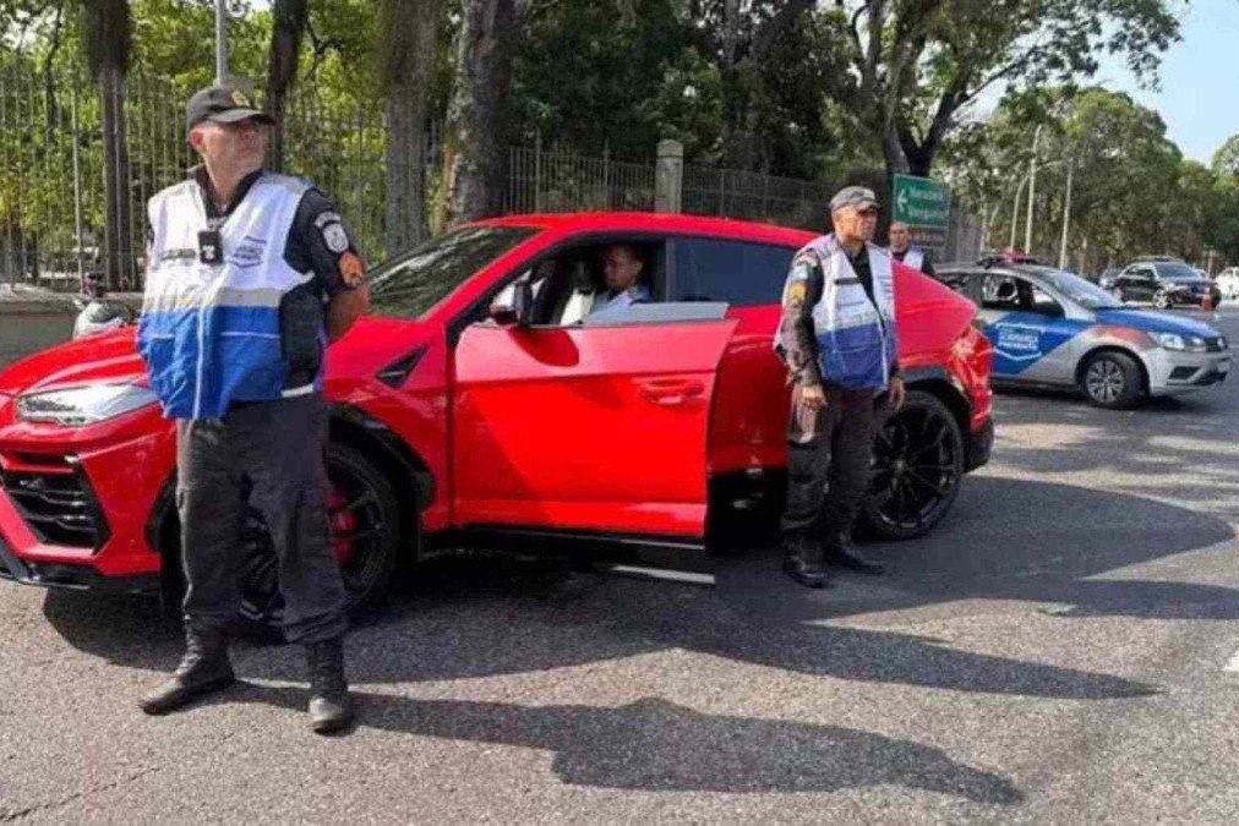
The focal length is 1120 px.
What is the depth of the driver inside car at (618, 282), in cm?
504.7
